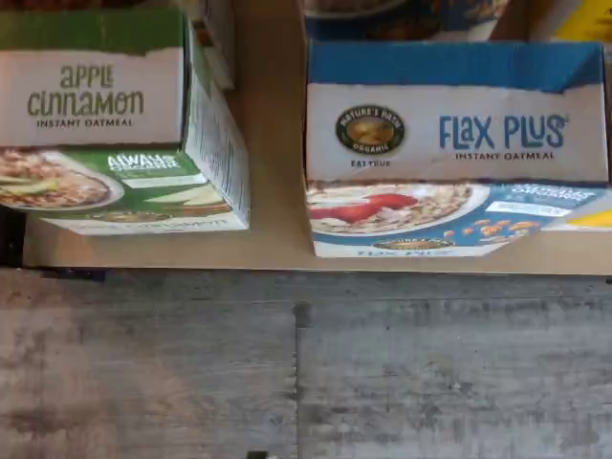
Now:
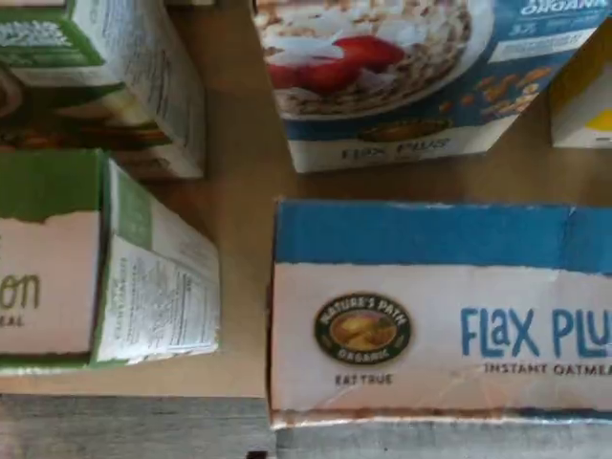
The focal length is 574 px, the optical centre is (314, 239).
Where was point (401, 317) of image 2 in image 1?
[397, 122]
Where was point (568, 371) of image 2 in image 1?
[515, 157]
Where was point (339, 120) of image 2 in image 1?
[351, 20]
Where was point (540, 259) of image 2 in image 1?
[496, 81]
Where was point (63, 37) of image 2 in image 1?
out of view
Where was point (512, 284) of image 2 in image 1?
[476, 99]
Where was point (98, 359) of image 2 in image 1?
[185, 151]
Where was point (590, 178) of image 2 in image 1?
hidden
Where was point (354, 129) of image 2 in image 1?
[362, 30]
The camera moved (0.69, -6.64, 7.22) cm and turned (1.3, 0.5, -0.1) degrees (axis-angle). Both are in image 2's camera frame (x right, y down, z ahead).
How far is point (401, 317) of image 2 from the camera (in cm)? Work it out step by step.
Same point in image 1: (397, 122)
Lens distortion: small
With the camera's turn undone = (397, 122) rotated by (-1.3, -0.5, 0.1) degrees = (392, 136)
Parallax in y = 136 − 317 = -181 px
Pixels from centre = 136 − 239 = -103 px
Depth = (focal length × move down − pixels from centre × move ahead) ÷ parallax = (574 × (-6.64) − (-103) × 7.22) ÷ (-181) = (-3811.36 − (-743.66)) ÷ (-181) = -3067.7 ÷ (-181) = 16.9 cm
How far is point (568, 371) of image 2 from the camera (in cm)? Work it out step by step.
Same point in image 1: (515, 157)
Lens distortion: small
With the camera's turn undone = (515, 157) rotated by (-1.3, -0.5, 0.1) degrees = (509, 171)
Parallax in y = 171 − 371 = -200 px
Pixels from centre = 171 − 239 = -68 px
Depth = (focal length × move down − pixels from centre × move ahead) ÷ parallax = (574 × (-6.64) − (-68) × 7.22) ÷ (-200) = (-3811.36 − (-490.96)) ÷ (-200) = -3320.4 ÷ (-200) = 16.6 cm
